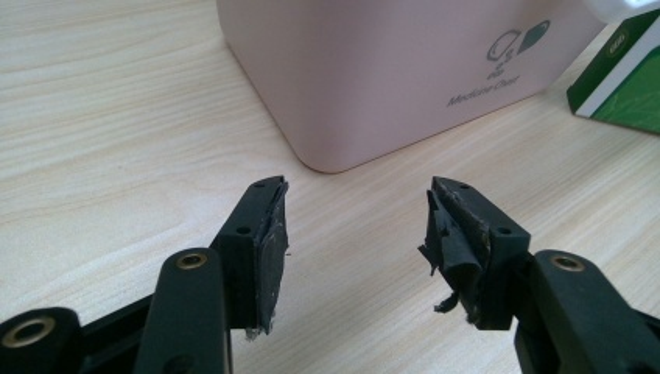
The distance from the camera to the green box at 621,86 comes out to 21 centimeters.
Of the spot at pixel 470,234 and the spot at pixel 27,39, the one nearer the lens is the spot at pixel 470,234.
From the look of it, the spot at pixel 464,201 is 9 centimeters from the camera.
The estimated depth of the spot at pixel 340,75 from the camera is 13 centimeters.
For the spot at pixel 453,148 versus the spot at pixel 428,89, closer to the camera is the spot at pixel 428,89.
